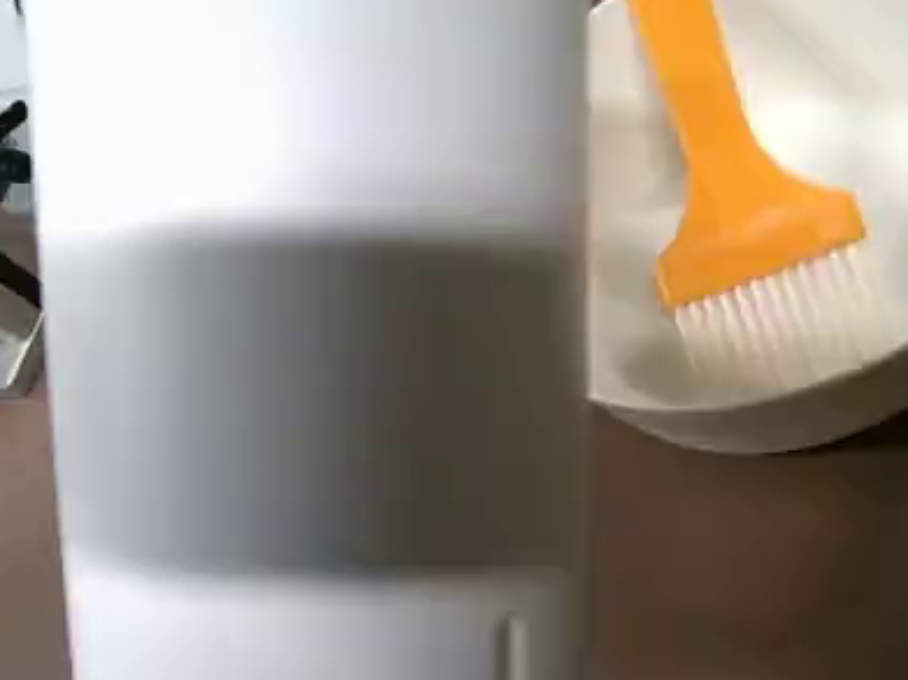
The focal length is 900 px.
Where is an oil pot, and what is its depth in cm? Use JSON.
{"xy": [312, 463], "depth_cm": 8.0}
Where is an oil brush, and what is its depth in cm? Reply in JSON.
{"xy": [732, 140], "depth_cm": 19.1}
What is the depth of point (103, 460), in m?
0.086
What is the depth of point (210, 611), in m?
0.084
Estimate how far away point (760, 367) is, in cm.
19.3
